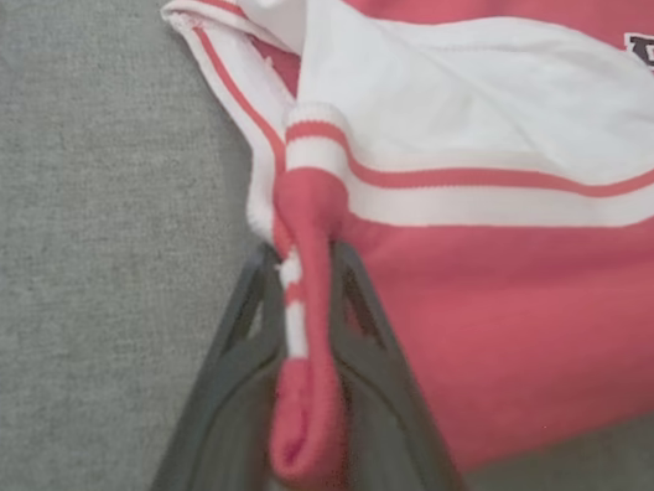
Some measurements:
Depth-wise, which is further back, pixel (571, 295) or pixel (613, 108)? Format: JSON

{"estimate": "pixel (613, 108)"}

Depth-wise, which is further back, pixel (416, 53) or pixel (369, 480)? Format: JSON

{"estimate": "pixel (416, 53)"}

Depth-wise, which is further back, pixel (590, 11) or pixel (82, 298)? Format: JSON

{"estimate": "pixel (590, 11)"}

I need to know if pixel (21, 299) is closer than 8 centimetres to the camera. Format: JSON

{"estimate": false}

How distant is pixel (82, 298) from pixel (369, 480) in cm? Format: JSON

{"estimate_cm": 9.5}

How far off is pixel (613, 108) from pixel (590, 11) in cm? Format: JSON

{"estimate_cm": 6.4}

